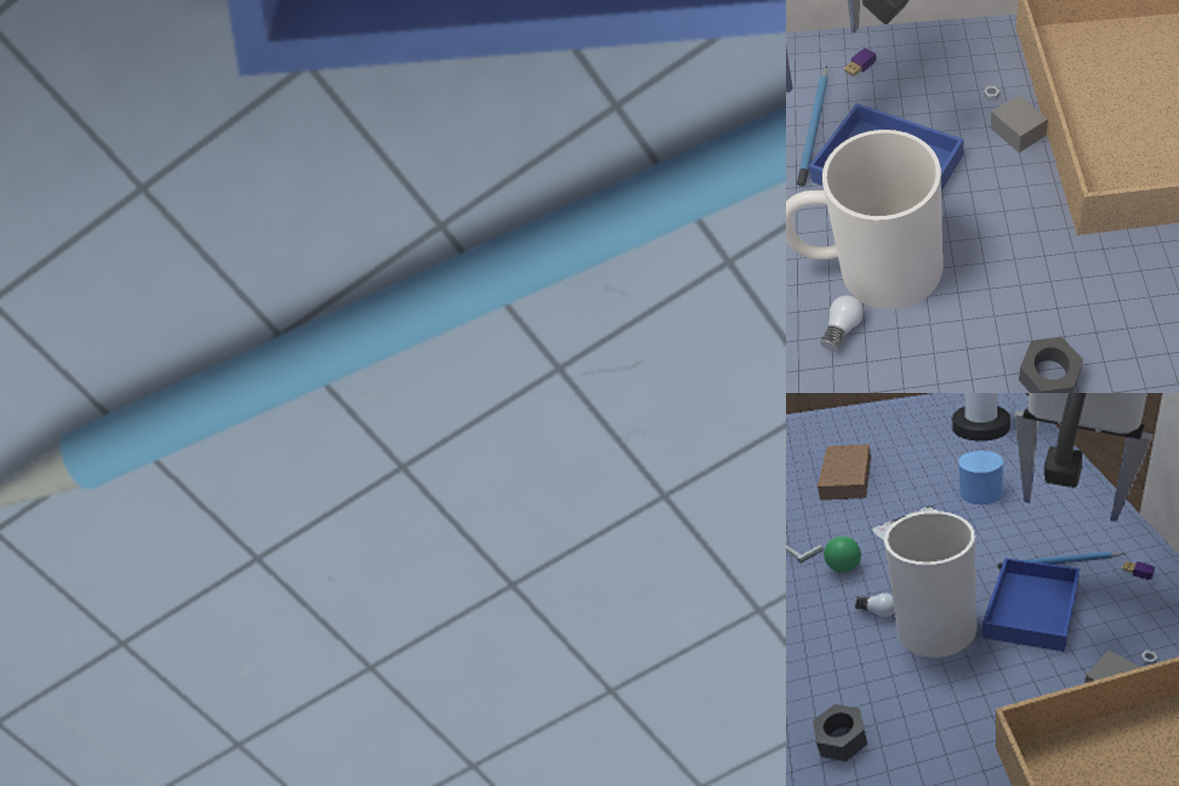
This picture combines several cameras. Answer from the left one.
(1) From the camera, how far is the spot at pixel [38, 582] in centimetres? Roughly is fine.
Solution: 20 cm.
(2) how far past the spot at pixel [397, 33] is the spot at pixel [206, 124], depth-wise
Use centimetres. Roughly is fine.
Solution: 3 cm.
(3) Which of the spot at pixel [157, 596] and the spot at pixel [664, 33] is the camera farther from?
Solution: The spot at pixel [157, 596].
